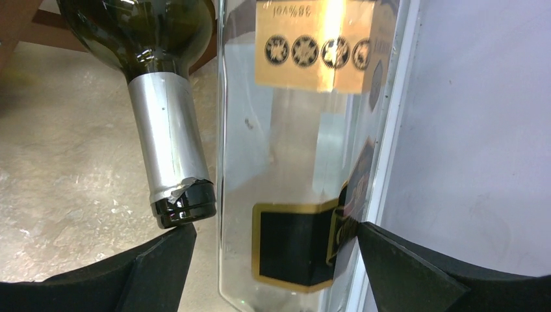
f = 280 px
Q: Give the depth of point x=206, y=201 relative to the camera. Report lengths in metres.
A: Depth: 0.107 metres.
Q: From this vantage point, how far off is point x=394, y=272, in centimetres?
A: 10.1 centimetres.
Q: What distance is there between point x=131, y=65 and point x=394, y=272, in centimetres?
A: Roughly 12.8 centimetres in a straight line.
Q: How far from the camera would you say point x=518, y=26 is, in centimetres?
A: It's roughly 19.5 centimetres from the lens.
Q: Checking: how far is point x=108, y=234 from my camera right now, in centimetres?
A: That's 20.7 centimetres.
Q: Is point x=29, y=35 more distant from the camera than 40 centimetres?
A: No.
